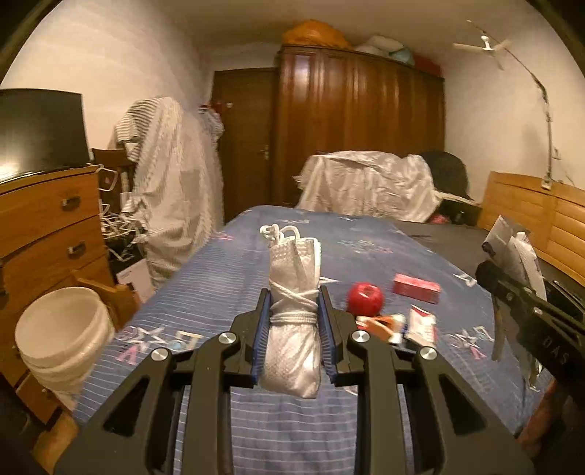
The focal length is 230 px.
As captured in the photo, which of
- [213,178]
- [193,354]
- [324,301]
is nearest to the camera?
[193,354]

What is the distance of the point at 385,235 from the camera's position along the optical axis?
98.8 centimetres

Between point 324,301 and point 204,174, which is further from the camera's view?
point 204,174

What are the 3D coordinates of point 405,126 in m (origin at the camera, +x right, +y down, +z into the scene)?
(1.129, -1.197, 1.871)

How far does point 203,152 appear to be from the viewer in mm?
1685

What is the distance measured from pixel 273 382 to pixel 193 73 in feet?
8.953

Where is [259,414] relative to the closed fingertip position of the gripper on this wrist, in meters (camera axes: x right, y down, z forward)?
(-0.041, 0.161, 0.070)

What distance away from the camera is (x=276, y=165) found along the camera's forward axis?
201.9 cm

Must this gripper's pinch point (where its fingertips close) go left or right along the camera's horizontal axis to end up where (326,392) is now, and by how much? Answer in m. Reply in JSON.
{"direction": "right", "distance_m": 0.041}

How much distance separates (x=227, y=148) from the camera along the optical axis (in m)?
2.388

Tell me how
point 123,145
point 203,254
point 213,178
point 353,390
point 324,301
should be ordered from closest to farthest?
point 324,301 < point 353,390 < point 203,254 < point 123,145 < point 213,178

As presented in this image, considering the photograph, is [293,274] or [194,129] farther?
[194,129]

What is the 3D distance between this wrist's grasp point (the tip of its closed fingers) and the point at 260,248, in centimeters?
57.5

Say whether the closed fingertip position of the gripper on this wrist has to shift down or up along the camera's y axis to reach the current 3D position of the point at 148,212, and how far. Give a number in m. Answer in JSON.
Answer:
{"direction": "up", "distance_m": 0.204}

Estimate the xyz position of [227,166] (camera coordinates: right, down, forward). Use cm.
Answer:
(-79.3, -89.6, 244.7)

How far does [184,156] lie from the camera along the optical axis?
1276mm

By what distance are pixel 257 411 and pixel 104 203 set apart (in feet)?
3.982

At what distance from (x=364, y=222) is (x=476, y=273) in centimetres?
68.8

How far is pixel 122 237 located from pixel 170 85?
61.13 inches

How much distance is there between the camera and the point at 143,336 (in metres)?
0.257

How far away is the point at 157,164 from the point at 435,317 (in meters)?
1.445

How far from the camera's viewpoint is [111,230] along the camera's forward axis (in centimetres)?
79.1

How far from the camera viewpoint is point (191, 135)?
1445 millimetres

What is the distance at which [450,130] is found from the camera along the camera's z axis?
1.750 metres

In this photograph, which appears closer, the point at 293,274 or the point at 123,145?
the point at 293,274

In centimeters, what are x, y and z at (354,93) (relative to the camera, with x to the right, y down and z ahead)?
(58.3, -146.8, 178.9)

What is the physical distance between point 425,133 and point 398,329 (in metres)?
2.361
